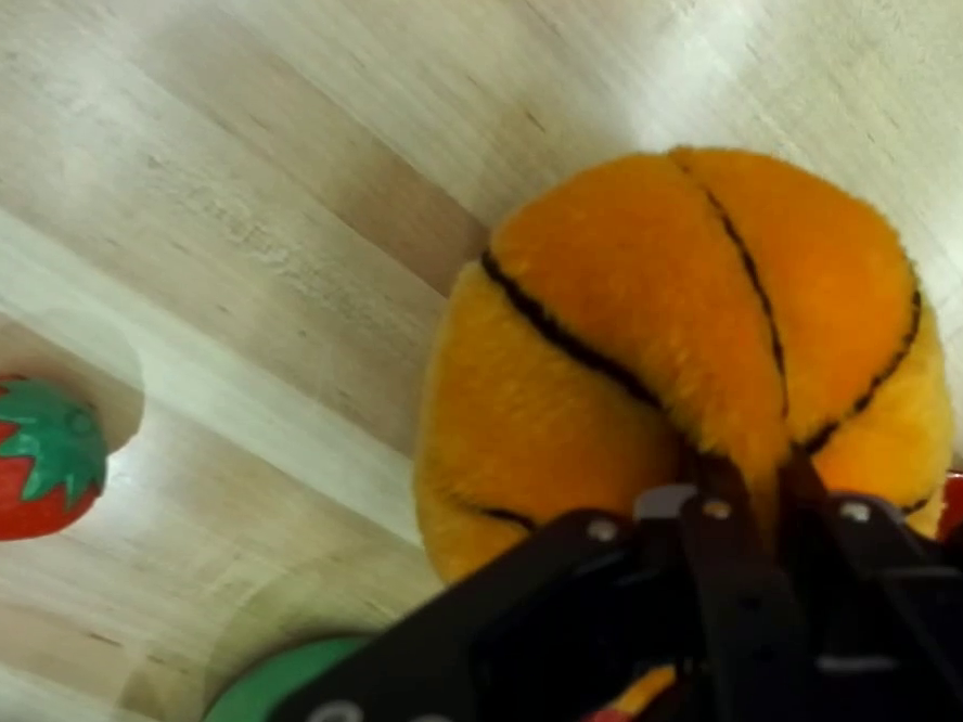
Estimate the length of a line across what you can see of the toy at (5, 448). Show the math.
True span ≈ 4.2 cm
Endpoints: (5, 376), (5, 539)
Span in pixels = 539 − 376 = 163 px
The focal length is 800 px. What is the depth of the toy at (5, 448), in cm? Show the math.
Depth = focal length × true span / span in pixels = 800 × 4.2 / 163 = 20.6 cm
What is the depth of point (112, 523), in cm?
25.4
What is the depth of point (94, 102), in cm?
21.1
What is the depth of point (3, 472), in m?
0.199
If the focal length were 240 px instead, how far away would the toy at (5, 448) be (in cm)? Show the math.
Depth = focal length × true span / span in pixels = 240 × 4.2 / 163 = 6.2 cm
